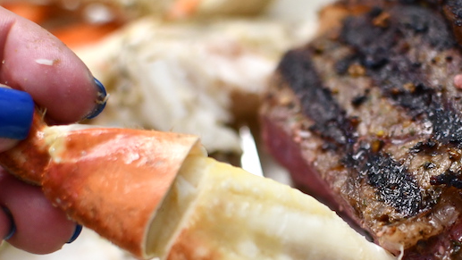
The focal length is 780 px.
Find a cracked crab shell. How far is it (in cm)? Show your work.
Pixel: (113, 178)
Endpoints: (44, 174), (204, 155)
Span in the image = sqrt((204 - 44)^2 + (174 - 155)^2) = 161 px
True span ≈ 2.8 cm
Depth = focal length * true span / span in the image = 780 * 2.8 / 161 = 13.6 cm
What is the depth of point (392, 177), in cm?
15.0
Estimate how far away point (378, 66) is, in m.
0.175
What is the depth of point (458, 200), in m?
0.142
